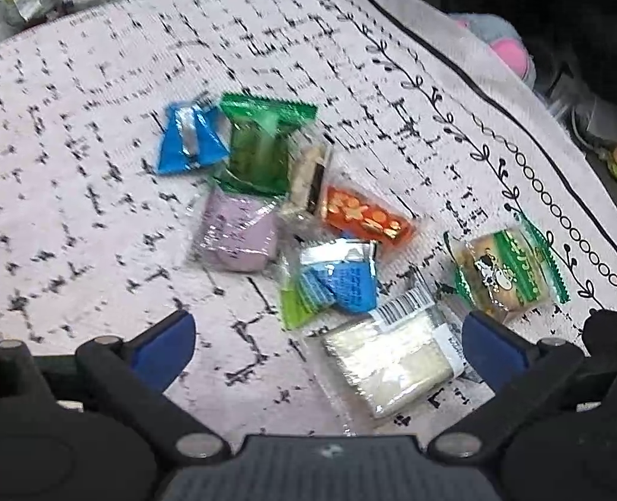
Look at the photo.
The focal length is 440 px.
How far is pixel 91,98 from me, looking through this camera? Approx. 0.265 m.
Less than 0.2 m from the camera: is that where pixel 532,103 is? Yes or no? No.
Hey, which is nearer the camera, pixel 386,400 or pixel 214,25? Pixel 386,400.
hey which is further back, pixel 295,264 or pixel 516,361 Pixel 295,264.
